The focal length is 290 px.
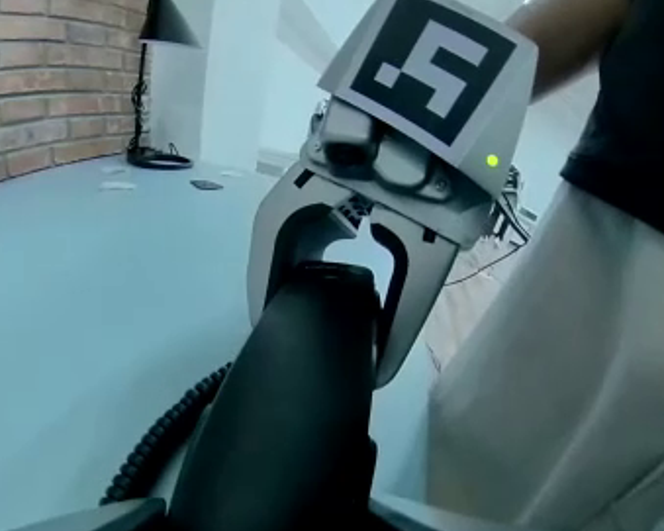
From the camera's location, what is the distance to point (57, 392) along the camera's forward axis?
0.108 meters

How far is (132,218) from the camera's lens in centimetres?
33.8

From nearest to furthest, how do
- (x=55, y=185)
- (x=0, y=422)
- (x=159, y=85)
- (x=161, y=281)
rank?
(x=0, y=422) → (x=161, y=281) → (x=55, y=185) → (x=159, y=85)

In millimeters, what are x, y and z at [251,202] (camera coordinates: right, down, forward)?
(-133, -111, 509)

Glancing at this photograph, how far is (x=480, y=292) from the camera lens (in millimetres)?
3001

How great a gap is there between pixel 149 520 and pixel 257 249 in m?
0.151

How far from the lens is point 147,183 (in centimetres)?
49.4

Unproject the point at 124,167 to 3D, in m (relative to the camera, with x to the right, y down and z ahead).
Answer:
(-0.446, -0.250, 0.578)

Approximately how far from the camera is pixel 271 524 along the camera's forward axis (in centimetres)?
6.5

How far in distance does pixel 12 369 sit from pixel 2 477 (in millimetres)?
75

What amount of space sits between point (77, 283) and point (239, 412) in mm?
215

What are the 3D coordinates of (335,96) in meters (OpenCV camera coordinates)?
(0.004, -0.080, 0.143)

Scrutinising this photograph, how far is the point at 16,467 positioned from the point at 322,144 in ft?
0.708

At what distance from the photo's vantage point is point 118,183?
1.502 ft

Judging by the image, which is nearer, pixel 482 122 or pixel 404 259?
pixel 482 122

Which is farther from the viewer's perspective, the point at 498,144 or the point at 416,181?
the point at 416,181

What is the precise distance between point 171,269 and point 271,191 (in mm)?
142

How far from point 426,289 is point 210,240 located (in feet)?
0.852

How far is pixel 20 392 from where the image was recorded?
9.6cm

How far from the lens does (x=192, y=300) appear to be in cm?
22.2

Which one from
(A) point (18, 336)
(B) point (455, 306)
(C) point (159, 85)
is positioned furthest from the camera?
(B) point (455, 306)

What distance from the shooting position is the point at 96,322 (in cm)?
16.6

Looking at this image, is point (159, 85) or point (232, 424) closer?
point (232, 424)
